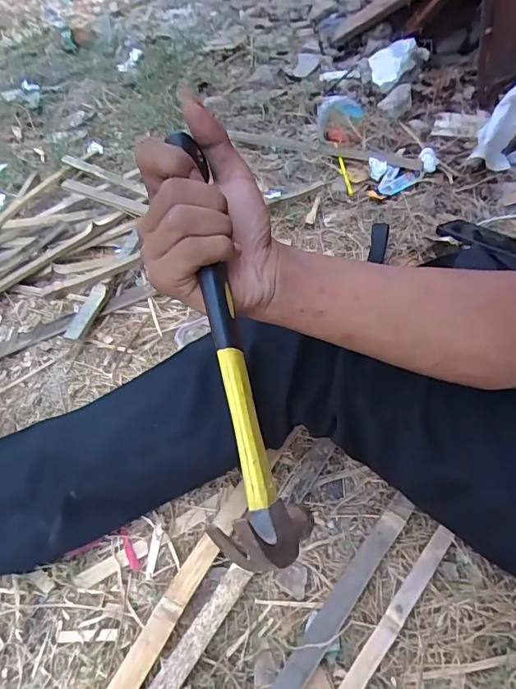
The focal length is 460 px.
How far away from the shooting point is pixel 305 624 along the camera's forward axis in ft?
1.291

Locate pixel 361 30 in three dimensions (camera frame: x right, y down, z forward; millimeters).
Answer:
(272, -822, 1195)

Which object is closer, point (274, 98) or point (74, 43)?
point (274, 98)

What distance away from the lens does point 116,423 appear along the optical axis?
41.9cm

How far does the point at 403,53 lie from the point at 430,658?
114.4cm

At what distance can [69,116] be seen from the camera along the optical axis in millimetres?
1143

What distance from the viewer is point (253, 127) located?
1013 mm

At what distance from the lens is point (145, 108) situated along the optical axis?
3.684 ft

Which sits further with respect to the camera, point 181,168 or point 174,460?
point 174,460

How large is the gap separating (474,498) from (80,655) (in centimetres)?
35.6

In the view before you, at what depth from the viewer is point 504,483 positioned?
360 millimetres

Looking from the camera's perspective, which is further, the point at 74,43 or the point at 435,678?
the point at 74,43

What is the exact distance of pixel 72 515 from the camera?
41.8cm

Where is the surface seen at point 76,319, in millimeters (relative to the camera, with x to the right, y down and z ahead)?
(-252, -35, 633)

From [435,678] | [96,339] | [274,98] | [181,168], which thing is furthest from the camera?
[274,98]

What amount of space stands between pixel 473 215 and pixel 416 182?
0.123 m

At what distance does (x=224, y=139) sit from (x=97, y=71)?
1268 millimetres

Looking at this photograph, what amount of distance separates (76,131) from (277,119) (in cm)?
46.0

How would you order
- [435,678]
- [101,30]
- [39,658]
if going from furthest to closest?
[101,30] → [39,658] → [435,678]

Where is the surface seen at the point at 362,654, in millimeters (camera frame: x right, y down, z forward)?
(84, 250, 368)

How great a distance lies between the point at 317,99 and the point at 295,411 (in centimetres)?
90.3

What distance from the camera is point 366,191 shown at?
82.2 cm

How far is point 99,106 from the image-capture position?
1160 mm
